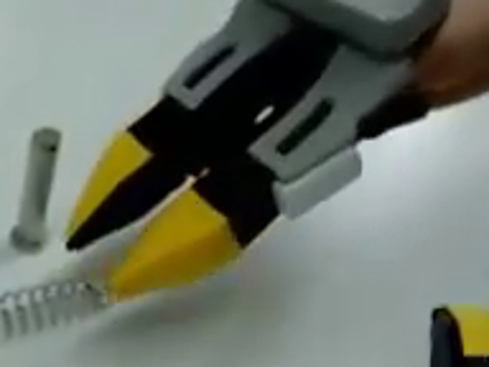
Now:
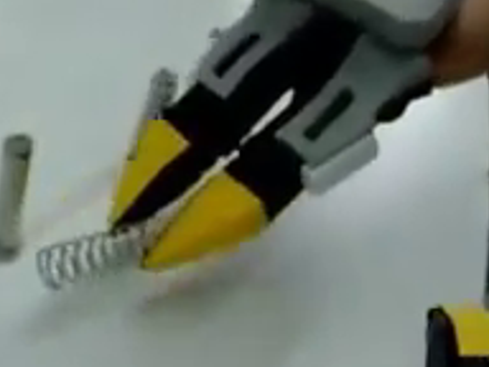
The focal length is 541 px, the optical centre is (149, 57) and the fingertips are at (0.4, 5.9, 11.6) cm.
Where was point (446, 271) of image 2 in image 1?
[458, 267]
